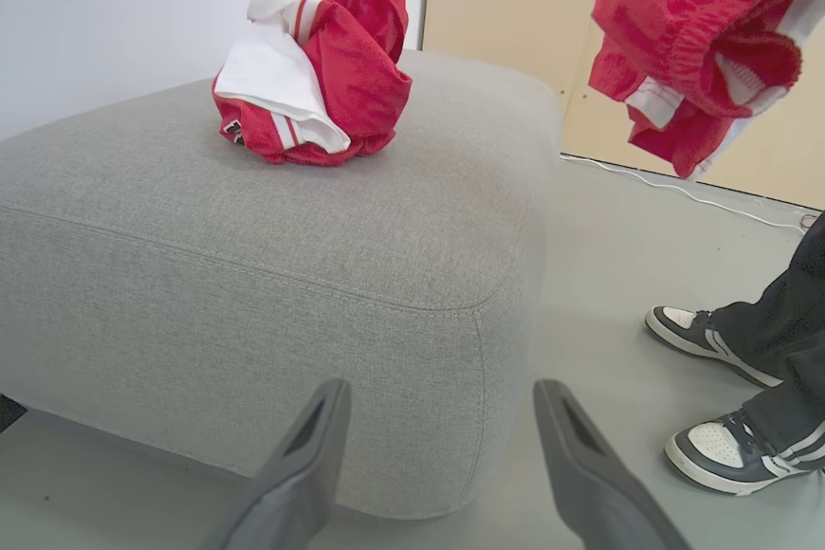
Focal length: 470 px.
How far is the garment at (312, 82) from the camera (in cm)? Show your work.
True span ≈ 15.3 cm
Edges: (213, 82), (410, 82)
Apparent span = 410 − 213 = 197 px
Depth = focal length × true span ÷ apparent span = 470 × 15.3 ÷ 197 = 36.5 cm
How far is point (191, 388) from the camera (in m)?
0.36
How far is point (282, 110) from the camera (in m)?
0.36
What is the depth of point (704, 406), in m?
0.78
